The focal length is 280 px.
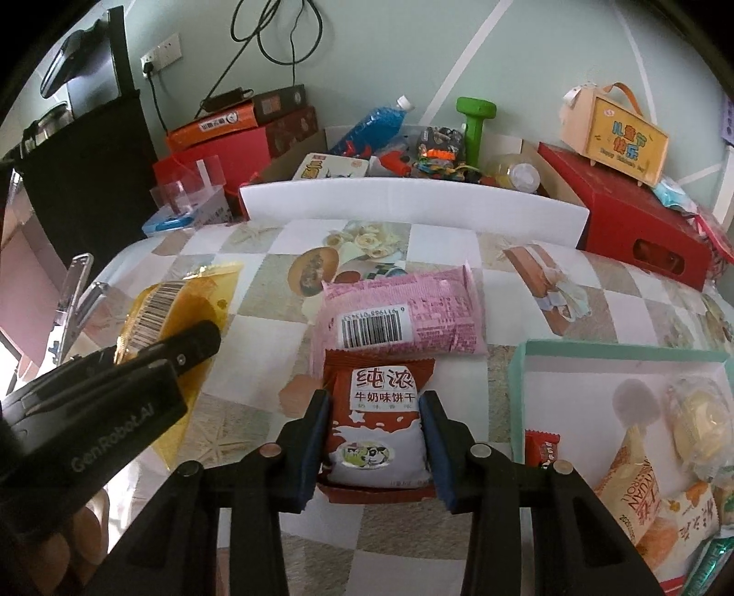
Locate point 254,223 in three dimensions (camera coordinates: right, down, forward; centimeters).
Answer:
(-12.7, -10.9, 27.3)

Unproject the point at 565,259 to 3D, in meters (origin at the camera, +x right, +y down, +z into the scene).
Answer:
(0.181, -0.060, 0.215)

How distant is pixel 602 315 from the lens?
6.89 inches

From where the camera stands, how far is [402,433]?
98mm

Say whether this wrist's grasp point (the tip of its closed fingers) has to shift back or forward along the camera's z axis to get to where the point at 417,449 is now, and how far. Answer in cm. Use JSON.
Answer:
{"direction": "back", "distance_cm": 3.6}

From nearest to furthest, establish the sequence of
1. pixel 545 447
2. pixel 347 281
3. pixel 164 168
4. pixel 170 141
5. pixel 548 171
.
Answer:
1. pixel 545 447
2. pixel 347 281
3. pixel 548 171
4. pixel 170 141
5. pixel 164 168

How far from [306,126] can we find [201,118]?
208 mm

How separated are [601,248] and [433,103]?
39.1 cm

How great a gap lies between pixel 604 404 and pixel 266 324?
242 mm

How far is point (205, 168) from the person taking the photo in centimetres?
37.5

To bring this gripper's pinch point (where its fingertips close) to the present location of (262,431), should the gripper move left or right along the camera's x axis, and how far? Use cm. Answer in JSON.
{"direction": "left", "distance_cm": 6.4}

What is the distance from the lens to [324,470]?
0.296ft

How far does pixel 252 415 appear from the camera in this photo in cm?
15.3

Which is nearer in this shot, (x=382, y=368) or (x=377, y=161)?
(x=382, y=368)

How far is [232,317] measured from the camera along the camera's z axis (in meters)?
0.20

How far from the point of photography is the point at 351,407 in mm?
109

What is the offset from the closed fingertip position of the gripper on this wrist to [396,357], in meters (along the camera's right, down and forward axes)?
(0.013, -0.017, 0.029)

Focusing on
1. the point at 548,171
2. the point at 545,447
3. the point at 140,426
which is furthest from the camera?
the point at 548,171

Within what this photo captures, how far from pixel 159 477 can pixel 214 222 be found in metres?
0.41

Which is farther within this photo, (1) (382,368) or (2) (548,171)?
(2) (548,171)

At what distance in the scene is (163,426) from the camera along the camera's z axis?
0.201 ft

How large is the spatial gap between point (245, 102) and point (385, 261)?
0.38 m

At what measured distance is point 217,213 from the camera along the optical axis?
0.40 meters

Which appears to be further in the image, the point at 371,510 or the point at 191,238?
the point at 191,238

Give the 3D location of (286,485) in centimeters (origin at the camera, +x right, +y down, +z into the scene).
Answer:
(-2.3, 4.4, 6.5)

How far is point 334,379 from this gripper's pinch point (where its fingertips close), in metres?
0.02

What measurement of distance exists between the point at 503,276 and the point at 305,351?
159 millimetres
